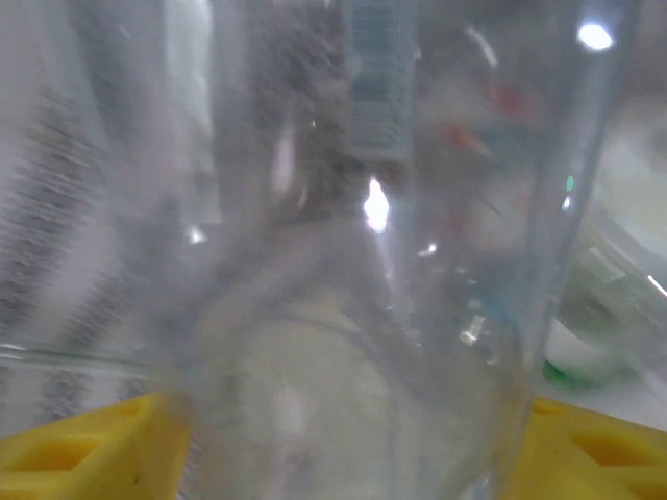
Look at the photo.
Camera-to-spot at pixel column 565, row 423 range? Answer in cm.

Approximately 7.2 centimeters

Which of the spot at pixel column 106, row 214 and the spot at pixel column 152, row 402 is the camera farther from?

The spot at pixel column 106, row 214

Looking at this photo, what's the depth of the spot at pixel column 62, row 440? Answer in cm.

Approximately 7.1 centimeters

